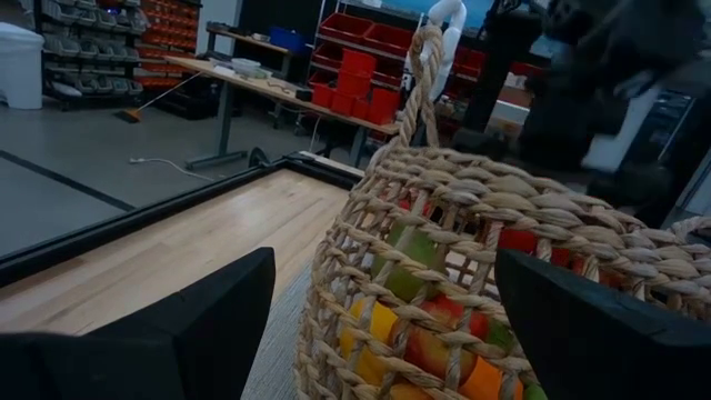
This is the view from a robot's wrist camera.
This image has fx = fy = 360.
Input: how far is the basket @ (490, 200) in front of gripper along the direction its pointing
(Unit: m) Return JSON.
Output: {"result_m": 0.074}
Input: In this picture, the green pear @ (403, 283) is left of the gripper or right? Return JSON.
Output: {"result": "right"}
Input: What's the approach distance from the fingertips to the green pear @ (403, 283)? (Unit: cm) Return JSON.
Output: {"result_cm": 6.8}
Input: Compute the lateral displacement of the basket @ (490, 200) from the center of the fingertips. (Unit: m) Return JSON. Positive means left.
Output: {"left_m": -0.056}
